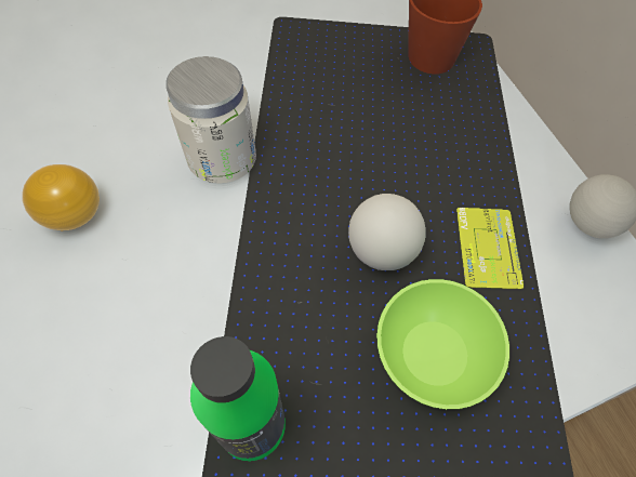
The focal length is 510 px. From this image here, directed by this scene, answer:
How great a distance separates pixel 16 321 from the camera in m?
0.43

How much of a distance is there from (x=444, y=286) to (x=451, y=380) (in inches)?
2.97

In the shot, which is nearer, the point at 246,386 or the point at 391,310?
the point at 246,386

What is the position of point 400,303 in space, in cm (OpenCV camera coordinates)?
(6.8, 5.3, 41.3)

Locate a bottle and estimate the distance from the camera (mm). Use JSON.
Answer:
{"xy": [237, 398], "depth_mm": 262}

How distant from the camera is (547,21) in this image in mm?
934

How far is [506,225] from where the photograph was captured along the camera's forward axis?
1.580 feet

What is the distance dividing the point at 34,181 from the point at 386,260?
0.29 metres

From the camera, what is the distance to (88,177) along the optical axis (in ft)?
1.50

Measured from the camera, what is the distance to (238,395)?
0.850 feet

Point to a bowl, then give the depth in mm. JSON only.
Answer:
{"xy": [442, 344], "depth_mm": 418}

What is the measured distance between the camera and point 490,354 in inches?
15.68

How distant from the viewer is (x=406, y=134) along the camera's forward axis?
0.54 metres

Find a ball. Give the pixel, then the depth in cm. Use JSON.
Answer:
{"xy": [605, 206], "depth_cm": 43.2}

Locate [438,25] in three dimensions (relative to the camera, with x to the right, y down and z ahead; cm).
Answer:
(12.7, -22.3, 52.1)

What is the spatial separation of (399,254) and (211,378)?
20.4cm

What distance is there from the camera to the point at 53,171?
0.44 meters

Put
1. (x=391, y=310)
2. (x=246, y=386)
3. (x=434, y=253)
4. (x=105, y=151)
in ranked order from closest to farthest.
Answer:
(x=246, y=386) → (x=391, y=310) → (x=434, y=253) → (x=105, y=151)

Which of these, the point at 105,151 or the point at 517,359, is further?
the point at 105,151

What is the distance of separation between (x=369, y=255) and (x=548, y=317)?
0.564ft
